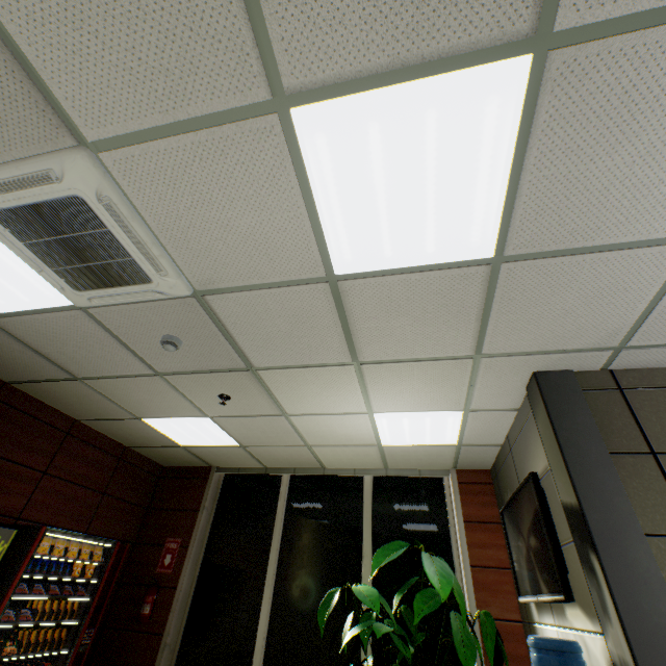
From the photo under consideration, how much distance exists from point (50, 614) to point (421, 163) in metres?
5.24

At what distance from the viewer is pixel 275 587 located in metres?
4.70

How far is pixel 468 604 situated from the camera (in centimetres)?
402

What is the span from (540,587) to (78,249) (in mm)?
4328

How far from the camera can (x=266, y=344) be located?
2.81m

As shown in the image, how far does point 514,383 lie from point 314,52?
2.86 meters

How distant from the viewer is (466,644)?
3.11 m

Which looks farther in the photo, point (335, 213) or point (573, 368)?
point (573, 368)

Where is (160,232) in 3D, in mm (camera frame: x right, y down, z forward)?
(-1026, -598, 1983)

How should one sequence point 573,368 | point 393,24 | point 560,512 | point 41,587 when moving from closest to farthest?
point 393,24 → point 560,512 → point 573,368 → point 41,587

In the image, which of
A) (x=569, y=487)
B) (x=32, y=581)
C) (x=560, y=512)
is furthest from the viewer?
(x=32, y=581)

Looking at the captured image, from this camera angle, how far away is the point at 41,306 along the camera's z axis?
2625 millimetres

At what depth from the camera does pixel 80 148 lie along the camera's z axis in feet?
5.32

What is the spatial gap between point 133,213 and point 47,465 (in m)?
4.03

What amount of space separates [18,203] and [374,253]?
200cm

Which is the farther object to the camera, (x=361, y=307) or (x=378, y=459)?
(x=378, y=459)

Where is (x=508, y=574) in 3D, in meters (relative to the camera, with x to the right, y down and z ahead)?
(2.17, 2.99, 4.12)

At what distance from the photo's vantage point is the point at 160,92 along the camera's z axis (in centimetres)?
141

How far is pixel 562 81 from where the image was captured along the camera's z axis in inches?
50.6

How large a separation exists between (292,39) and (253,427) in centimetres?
389

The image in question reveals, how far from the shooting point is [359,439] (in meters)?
4.32

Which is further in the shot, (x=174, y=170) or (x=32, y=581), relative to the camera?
(x=32, y=581)

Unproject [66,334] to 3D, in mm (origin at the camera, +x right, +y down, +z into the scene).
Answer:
(-2333, 14, 2910)
